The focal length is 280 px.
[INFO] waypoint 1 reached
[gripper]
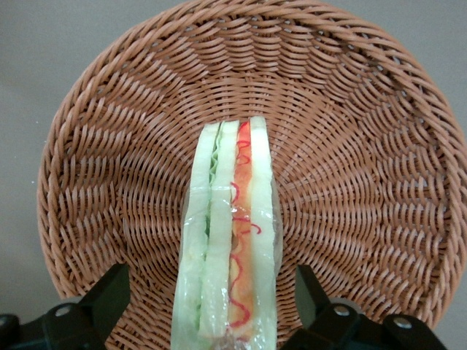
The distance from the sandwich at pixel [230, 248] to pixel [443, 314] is 6.2 in.
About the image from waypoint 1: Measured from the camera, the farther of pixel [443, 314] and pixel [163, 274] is pixel [163, 274].
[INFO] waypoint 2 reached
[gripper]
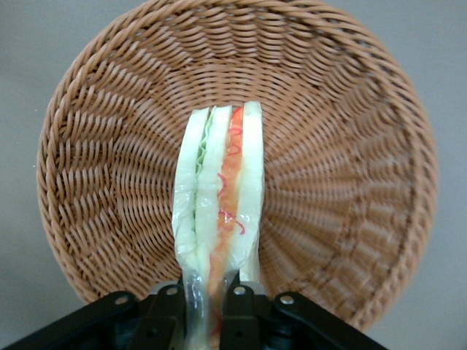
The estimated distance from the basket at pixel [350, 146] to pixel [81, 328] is 8.6 in.
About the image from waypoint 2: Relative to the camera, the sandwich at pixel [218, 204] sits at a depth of 5.8 in.
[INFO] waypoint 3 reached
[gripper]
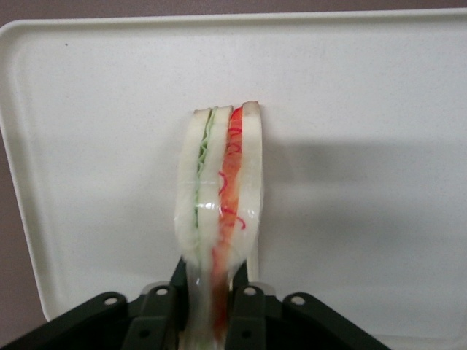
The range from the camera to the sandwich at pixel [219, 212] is 5.7 in.
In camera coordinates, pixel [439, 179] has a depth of 8.0 in.
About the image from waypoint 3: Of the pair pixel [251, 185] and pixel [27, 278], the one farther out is pixel [27, 278].
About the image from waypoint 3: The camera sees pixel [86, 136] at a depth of 8.5 in.
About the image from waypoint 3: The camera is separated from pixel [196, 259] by 5.2 in.
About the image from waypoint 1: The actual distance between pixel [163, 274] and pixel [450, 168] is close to 8.8 in.
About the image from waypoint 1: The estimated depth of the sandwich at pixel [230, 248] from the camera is 5.7 in.
